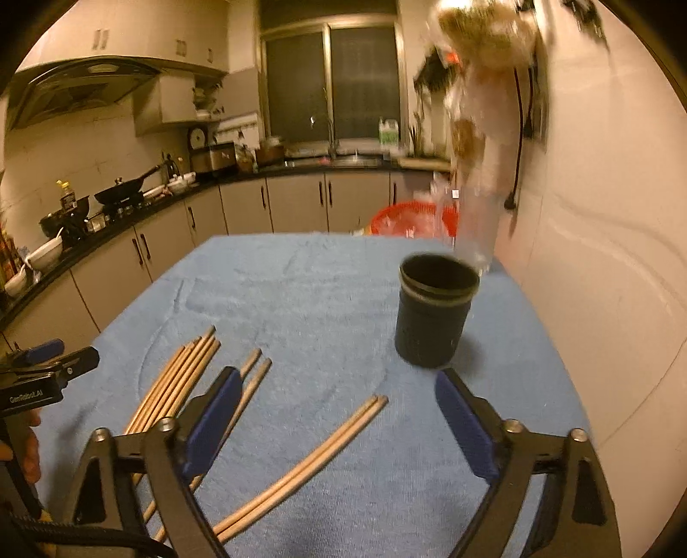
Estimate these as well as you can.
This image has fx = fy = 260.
greater camera distance (the point at (258, 403), the point at (353, 195)): the point at (353, 195)
depth offset the point at (311, 127) relative to the point at (253, 444): 1555mm
shallower of the point at (127, 409) and the point at (171, 183): the point at (127, 409)
distance from camera to the point at (212, 293): 404mm
the point at (212, 293) to the point at (258, 403) dist: 241mm
